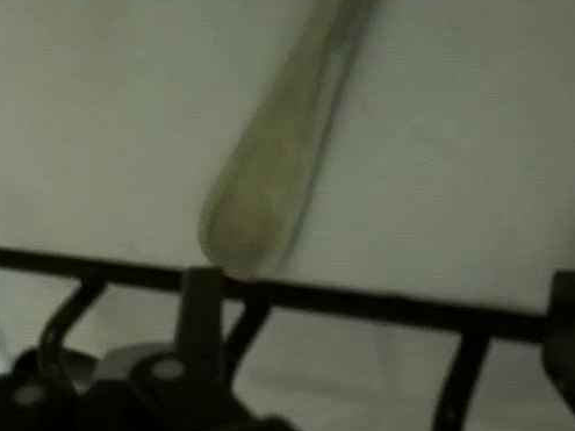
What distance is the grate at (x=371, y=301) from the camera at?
~0.20 meters.
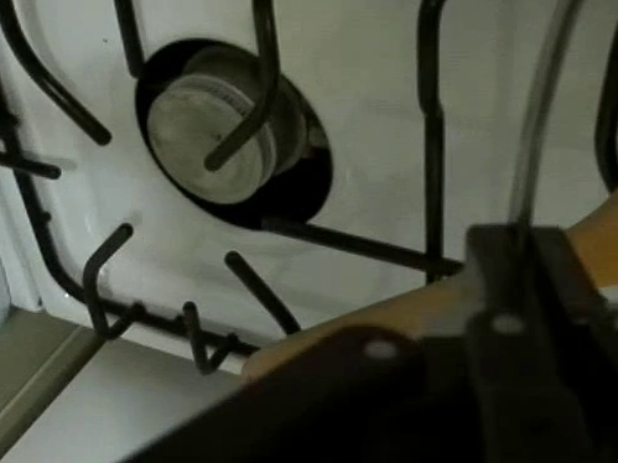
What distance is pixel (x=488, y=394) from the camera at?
~0.10 meters.
